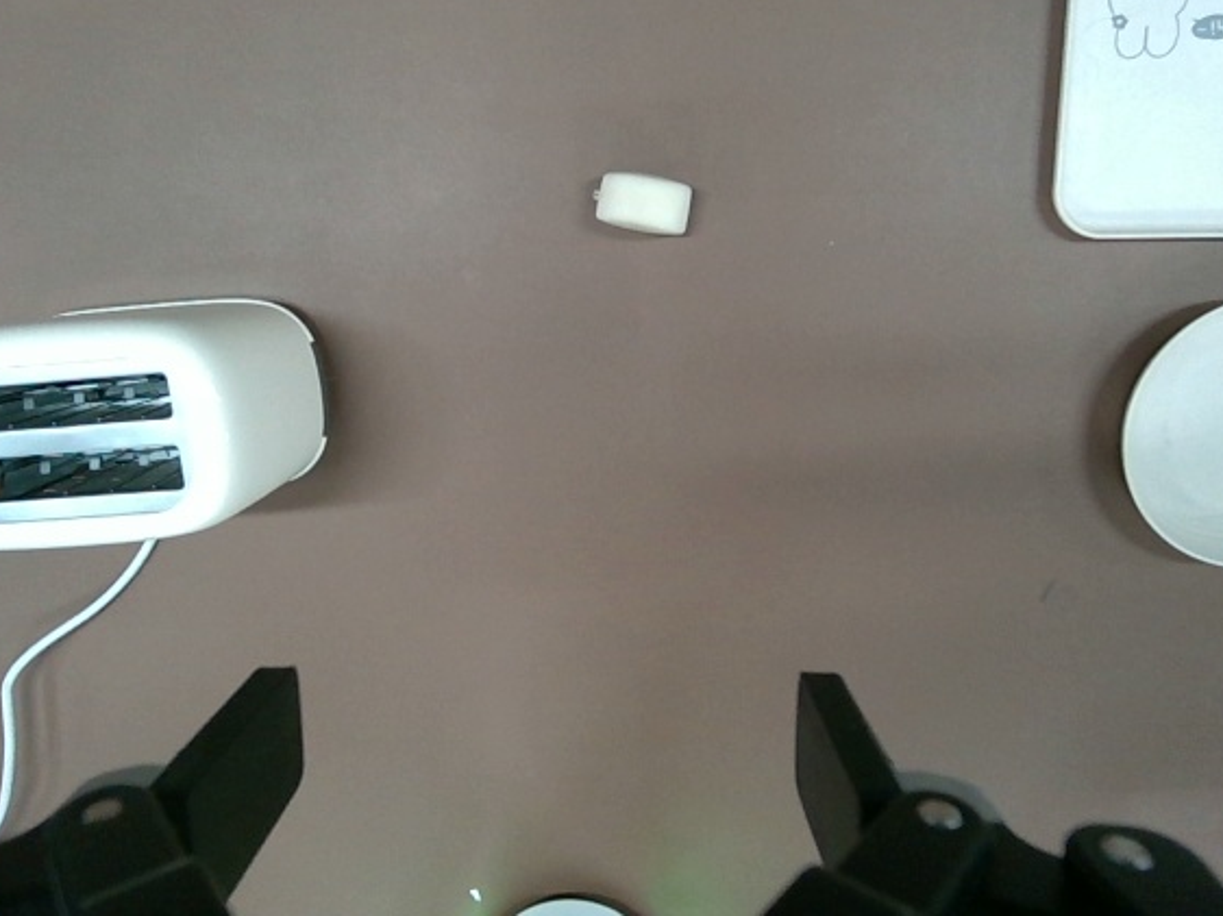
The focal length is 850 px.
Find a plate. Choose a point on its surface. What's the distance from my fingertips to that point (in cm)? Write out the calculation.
Where the fingertips would meet: at (547, 722), depth ≈ 16.4 cm
Plate: at (1206, 438), depth ≈ 61.2 cm
Ahead = object depth − fingertip depth = 61.2 − 16.4 = 44.8 cm
Right of the fingertips ≈ 45.4 cm
Down from the fingertips ≈ -3.6 cm
Total distance = √(ahead² + right² + down²) = √(44.8² + 45.4² + (-3.6)²) = 63.9 cm
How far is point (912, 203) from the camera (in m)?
0.592
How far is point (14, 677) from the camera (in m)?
0.662
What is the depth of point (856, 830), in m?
0.114
